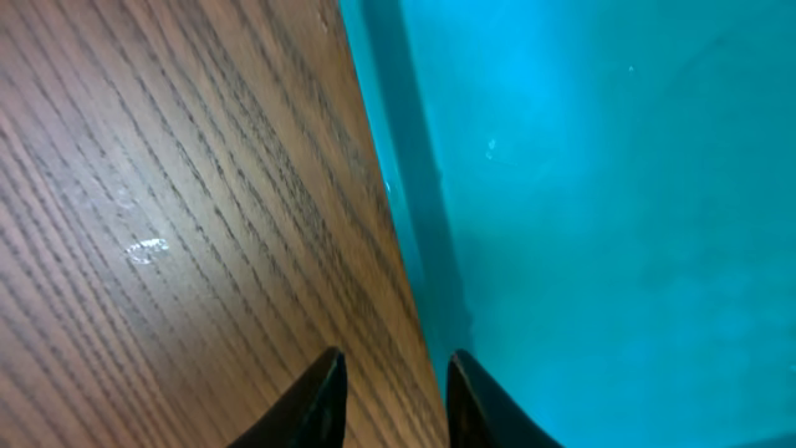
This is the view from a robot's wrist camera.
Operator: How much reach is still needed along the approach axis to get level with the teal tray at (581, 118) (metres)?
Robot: 0.051m
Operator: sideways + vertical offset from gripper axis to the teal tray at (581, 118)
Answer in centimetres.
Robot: right 5.6cm / up 4.9cm
